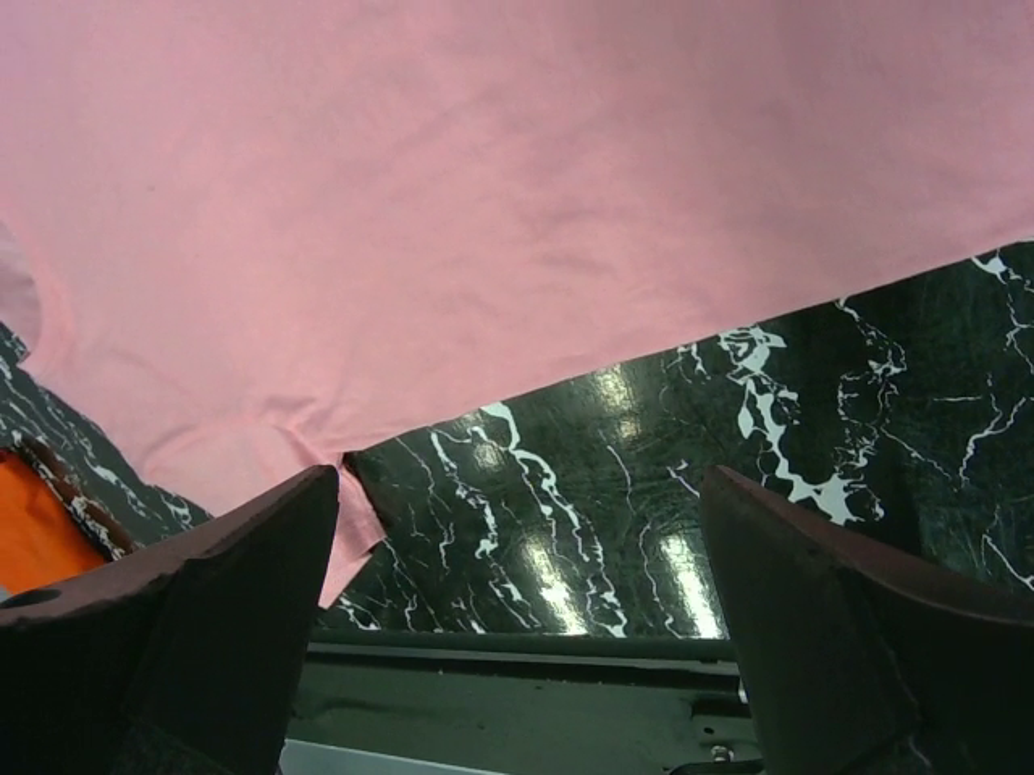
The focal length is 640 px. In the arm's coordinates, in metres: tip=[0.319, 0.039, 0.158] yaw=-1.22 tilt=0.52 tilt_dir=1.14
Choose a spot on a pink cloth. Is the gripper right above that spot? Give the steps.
Pink cloth: pixel (317, 226)
Spot straight below the gripper: (650, 281)
Offset right in the image ≈ -0.169 m
Offset up in the image ≈ 0.010 m
Image right, in the arm's axes = (cos(yaw), sin(yaw)) = (cos(-1.22), sin(-1.22)) = (0.344, -0.939)
Image up, in the arm's axes = (-sin(yaw), cos(yaw)) = (0.939, 0.344)
Move = offset right × image right + offset up × image up = -0.169 × (0.344, -0.939) + 0.010 × (0.939, 0.344) = (-0.049, 0.162) m
Goal = tip + move = (0.319, 0.039) + (-0.049, 0.162) = (0.270, 0.201) m
Distance to move = √((-0.049)² + 0.162²) = 0.169 m
Lined up (within 0.02 m)? 0.169 ≥ 0.02, so no
